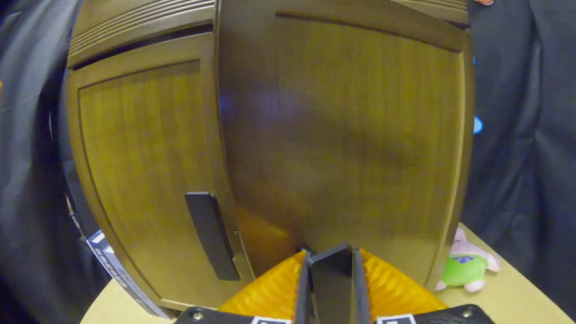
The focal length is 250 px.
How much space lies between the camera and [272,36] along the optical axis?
124mm

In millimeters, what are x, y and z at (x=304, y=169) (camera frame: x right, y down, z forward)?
(10, 6, 151)

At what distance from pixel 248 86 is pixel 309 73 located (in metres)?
0.037

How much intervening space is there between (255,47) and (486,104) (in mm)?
779

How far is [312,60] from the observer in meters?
0.133

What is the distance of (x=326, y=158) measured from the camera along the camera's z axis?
5.95 inches

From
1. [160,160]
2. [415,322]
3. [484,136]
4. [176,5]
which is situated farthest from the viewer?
[484,136]

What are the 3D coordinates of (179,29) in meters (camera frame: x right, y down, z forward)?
(-0.077, -0.096, 0.128)

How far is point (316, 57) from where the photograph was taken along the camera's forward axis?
13.2 cm

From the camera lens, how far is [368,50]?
0.131 metres

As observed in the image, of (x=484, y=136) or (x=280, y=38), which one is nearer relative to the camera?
(x=280, y=38)

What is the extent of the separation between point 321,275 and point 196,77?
15.7cm

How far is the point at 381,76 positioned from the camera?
137 mm

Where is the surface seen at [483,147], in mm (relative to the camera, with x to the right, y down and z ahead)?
(633, -51, 606)

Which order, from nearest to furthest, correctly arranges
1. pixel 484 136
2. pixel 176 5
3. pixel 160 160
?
1. pixel 176 5
2. pixel 160 160
3. pixel 484 136

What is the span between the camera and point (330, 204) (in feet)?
0.529

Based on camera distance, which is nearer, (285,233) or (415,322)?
(415,322)

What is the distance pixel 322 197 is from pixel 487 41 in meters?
0.810

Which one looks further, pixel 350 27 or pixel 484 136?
pixel 484 136

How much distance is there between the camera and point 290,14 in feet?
0.397

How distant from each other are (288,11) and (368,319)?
6.99 inches

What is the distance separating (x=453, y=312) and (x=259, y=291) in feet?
0.278

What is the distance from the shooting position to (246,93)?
0.431ft
